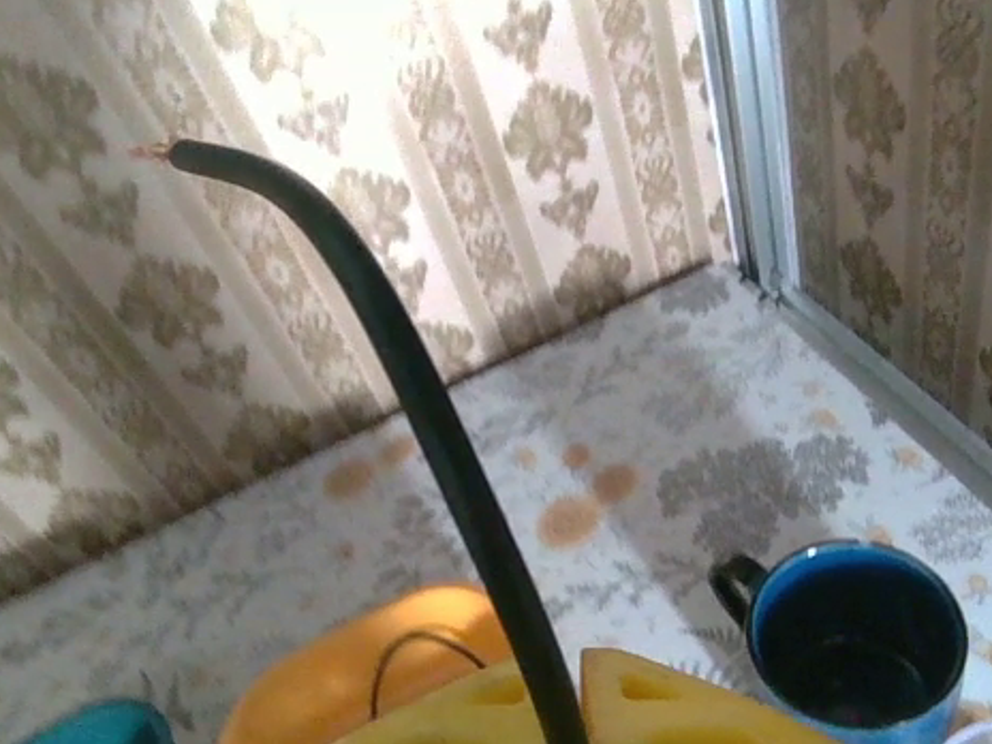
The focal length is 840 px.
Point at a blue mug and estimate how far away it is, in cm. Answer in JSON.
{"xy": [856, 627], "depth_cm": 41.0}
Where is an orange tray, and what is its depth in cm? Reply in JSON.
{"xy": [308, 700], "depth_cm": 44.9}
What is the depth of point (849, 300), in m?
0.642
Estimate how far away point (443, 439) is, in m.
0.066
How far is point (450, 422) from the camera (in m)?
0.066
